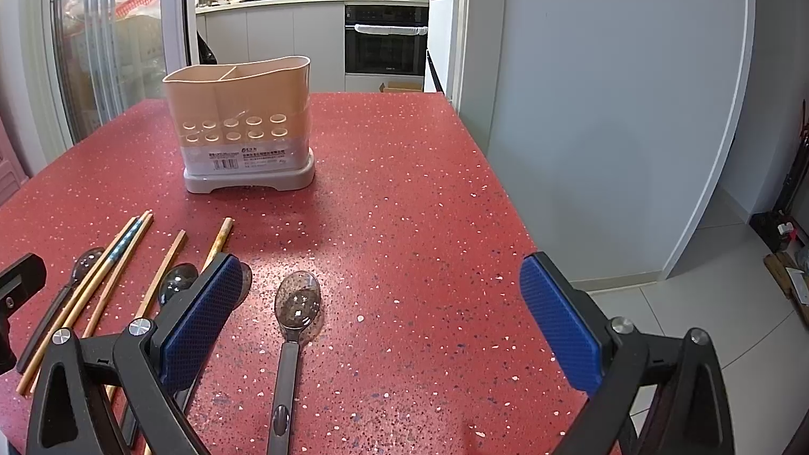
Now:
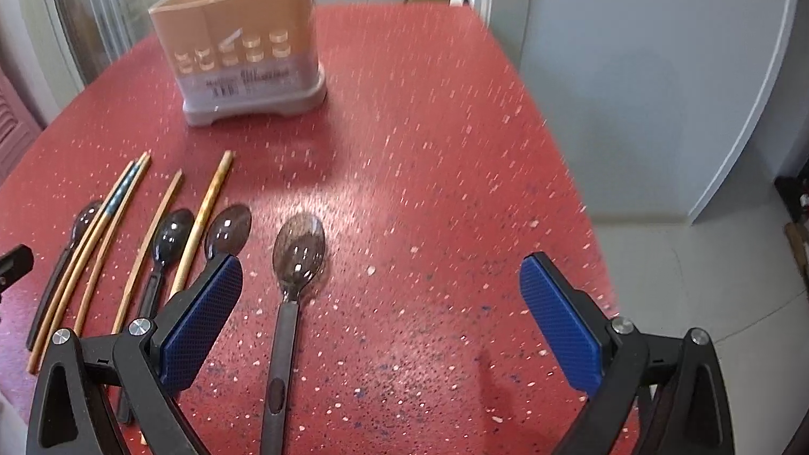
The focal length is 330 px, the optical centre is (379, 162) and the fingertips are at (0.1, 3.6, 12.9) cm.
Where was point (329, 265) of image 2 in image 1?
[324, 314]
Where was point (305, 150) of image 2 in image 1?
[297, 221]
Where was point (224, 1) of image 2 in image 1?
[232, 81]
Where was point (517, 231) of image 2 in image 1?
[485, 285]
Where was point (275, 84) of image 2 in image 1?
[271, 162]
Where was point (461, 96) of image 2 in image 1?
[434, 177]
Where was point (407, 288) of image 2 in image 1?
[392, 333]
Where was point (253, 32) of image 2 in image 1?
[256, 112]
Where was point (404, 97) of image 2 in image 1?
[384, 178]
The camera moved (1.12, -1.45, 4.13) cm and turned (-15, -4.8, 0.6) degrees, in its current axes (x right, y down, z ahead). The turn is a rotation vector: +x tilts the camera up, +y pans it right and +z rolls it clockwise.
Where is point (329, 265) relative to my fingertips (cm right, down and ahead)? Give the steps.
Match in image 1: (324, 314)
Lens distortion: too large to triangulate
Estimated depth ≈ 19.4 cm
Right of the camera ≈ -3.1 cm
Down from the camera ≈ 6.3 cm
Offset = (right, down, depth) − fingertips = (-3.1, 6.3, 19.4) − (0.1, 3.6, 12.9) = (-3.2, 2.7, 6.5) cm
If I closed now, would that point be between the fingertips? no
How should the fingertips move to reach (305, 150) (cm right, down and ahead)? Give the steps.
Match in image 1: (297, 221)
Lens distortion: small
With the camera's turn undone = (297, 221) rotated by (15, 4.8, -0.6) degrees = (327, 134)
Disparity in x = 327 − 305 = 22 px
Pixels from centre = 327 − 379 = -52 px
Depth = (focal length × move right − pixels from centre × move ahead) ÷ disparity = (330 × 1.12 − (-52) × 4.13) ÷ 22 = (369.6 − (-214.76)) ÷ 22 = 584.36 ÷ 22 = 26.6 cm
Right of the camera = (x − centre x) × depth ÷ focal length = (305 − 379) × 26.6 ÷ 330 = -6.0 cm
Down from the camera = (y − centre y) × depth ÷ focal length = (150 − 162) × 26.6 ÷ 330 = -1.0 cm
Offset = (right, down, depth) − fingertips = (-6.0, -1.0, 26.6) − (0.1, 3.6, 12.9) = (-6.1, -4.6, 13.7) cm
If I closed now, would that point be between the fingertips? no
